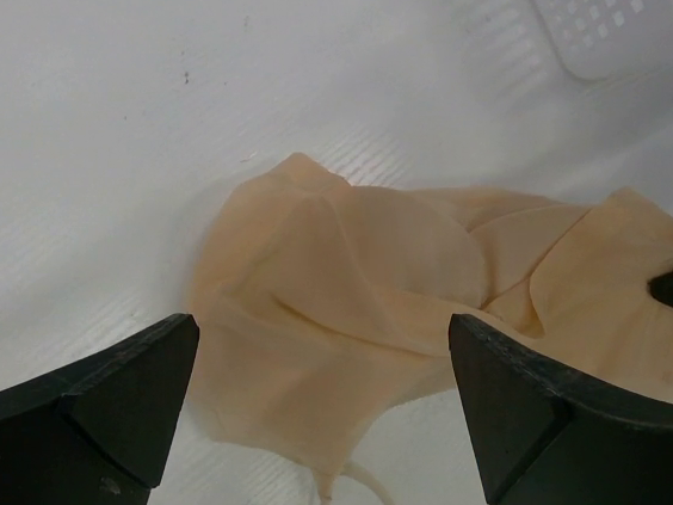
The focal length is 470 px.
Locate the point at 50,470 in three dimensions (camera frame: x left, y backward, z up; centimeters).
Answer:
(4.6, -7.4, -3.5)

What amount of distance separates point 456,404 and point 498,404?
164mm

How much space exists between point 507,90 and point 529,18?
0.166ft

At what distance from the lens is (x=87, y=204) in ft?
0.728

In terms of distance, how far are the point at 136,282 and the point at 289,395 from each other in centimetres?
9.2

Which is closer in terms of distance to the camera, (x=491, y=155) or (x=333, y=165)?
(x=333, y=165)

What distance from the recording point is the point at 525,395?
0.291 ft

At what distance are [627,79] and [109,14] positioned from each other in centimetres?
31.2

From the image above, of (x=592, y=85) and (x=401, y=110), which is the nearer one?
(x=401, y=110)

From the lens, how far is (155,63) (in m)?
0.235

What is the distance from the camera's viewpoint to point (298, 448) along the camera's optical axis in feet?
0.753

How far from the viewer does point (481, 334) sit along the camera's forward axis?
119mm

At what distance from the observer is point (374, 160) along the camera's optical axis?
25.9 centimetres

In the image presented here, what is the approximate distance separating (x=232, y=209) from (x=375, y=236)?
2.88 inches

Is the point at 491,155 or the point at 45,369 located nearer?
the point at 45,369

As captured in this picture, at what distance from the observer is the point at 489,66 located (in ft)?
0.928

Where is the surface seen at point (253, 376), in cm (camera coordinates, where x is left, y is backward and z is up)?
(4.1, -22.7, -6.1)

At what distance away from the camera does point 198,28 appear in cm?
24.2

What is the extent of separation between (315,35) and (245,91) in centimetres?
5.1

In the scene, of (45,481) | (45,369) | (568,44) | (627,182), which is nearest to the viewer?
(45,481)

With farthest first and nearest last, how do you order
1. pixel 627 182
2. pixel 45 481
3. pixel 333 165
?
pixel 627 182, pixel 333 165, pixel 45 481

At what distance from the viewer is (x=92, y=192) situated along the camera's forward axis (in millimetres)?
223

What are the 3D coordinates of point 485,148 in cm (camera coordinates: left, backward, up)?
(-8.8, -27.7, 6.1)
